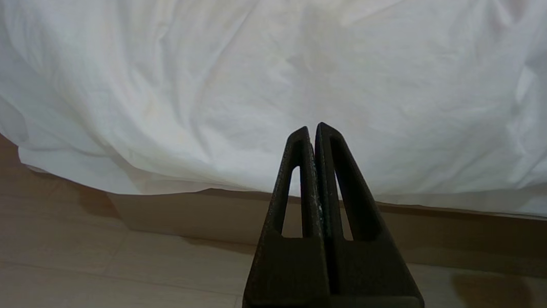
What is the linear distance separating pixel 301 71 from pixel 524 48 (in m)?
0.229

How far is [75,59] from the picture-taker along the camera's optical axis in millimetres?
368

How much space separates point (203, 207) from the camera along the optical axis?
0.745 meters

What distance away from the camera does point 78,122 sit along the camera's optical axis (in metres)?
0.586

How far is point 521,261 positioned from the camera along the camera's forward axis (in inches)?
26.79

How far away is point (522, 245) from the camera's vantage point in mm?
635

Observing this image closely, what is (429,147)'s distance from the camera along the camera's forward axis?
344 mm

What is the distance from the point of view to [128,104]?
364mm

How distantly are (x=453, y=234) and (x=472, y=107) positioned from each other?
402 millimetres

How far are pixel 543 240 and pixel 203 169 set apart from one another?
25.55 inches

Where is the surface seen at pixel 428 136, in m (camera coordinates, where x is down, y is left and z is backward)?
(-0.018, -0.161, -0.340)

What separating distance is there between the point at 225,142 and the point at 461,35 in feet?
0.900

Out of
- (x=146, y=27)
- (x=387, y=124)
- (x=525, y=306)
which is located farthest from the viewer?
(x=525, y=306)

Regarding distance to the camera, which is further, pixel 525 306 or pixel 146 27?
pixel 525 306

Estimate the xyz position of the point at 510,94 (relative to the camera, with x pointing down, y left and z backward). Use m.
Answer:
(-0.060, -0.240, -0.327)

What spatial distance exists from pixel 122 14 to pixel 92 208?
716mm

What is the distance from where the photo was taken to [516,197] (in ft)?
1.541

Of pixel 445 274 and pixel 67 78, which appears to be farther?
pixel 445 274

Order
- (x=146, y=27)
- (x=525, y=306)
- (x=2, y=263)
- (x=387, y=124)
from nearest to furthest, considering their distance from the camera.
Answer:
(x=387, y=124), (x=146, y=27), (x=525, y=306), (x=2, y=263)

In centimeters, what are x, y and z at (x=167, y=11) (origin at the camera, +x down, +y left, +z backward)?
(-16.8, 12.4, -39.8)

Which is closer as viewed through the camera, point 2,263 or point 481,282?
point 481,282

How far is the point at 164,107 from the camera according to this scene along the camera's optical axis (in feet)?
1.232

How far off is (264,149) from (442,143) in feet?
0.619
